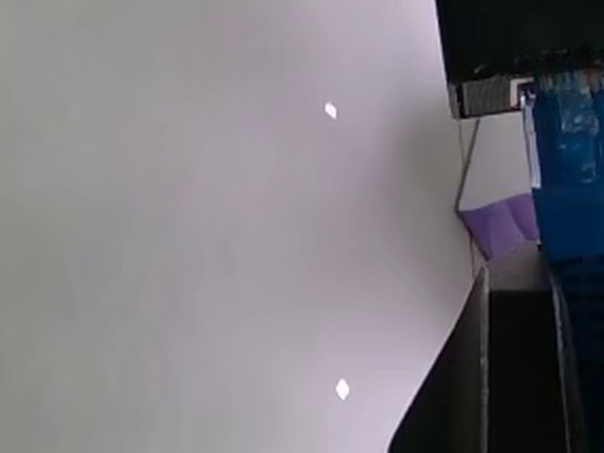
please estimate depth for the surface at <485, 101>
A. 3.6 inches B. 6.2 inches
A. 3.6 inches
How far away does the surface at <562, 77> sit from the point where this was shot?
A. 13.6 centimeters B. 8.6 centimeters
B. 8.6 centimeters
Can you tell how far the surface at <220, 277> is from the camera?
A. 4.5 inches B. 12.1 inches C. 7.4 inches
C. 7.4 inches
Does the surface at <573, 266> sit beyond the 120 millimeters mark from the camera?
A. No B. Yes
A. No
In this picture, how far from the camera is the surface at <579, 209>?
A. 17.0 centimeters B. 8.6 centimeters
B. 8.6 centimeters
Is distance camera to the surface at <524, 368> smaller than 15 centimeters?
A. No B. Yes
B. Yes
